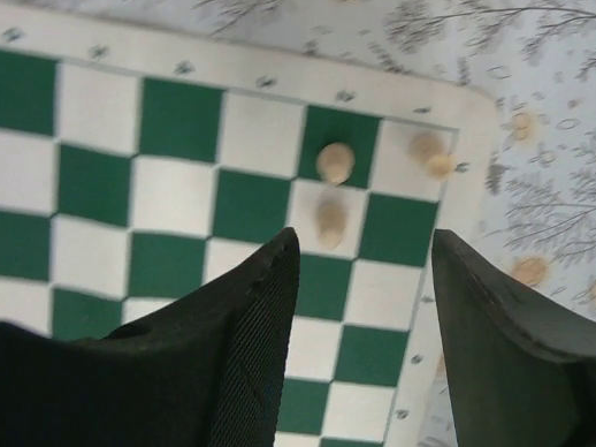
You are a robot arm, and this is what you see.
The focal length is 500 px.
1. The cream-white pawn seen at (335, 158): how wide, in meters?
approx. 0.017 meters
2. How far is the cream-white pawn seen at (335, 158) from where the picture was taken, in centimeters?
approx. 23.3 centimeters
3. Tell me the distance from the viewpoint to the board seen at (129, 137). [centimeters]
approx. 22.9 centimeters
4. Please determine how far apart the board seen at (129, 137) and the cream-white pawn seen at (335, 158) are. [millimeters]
approx. 95 millimeters
